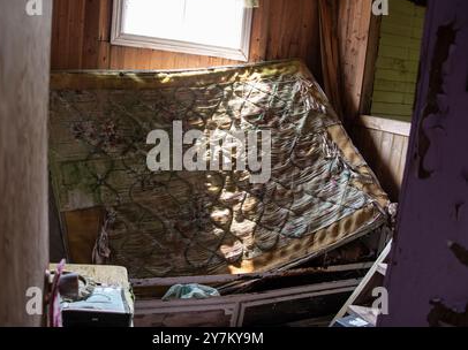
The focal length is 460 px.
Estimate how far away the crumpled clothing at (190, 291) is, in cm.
268.2
